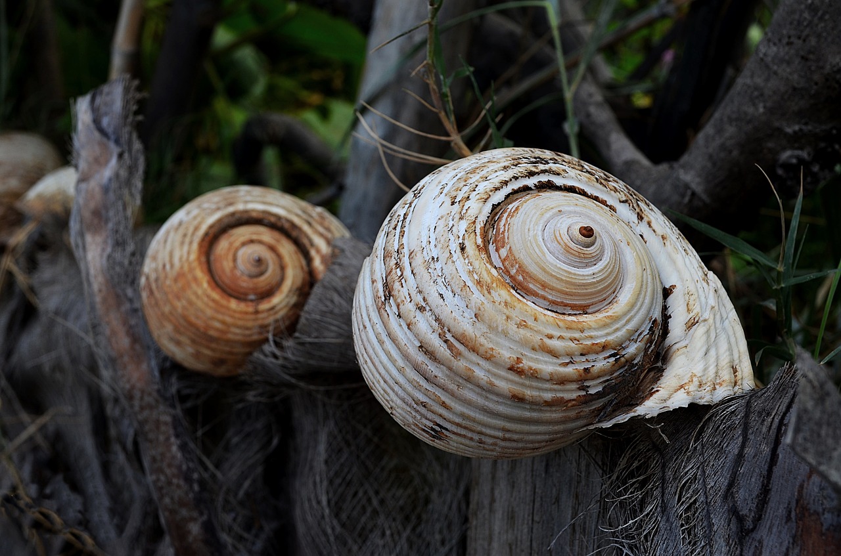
Tell me how wide the large snail shell at (538,306) is. I need it in m. Leave out the unit.
Answer: 0.123
Quick one: the large snail shell at (538,306) or the green leaf at (726,239), which is farther out from the camera?
Answer: green leaf
